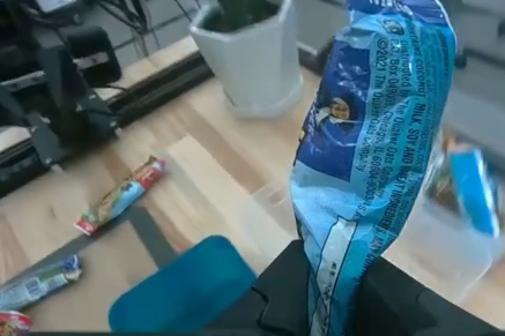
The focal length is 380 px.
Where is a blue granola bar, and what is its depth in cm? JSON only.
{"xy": [373, 132], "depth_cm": 8.2}
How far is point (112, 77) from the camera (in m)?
0.434
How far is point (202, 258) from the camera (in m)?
0.369
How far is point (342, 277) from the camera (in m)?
0.084
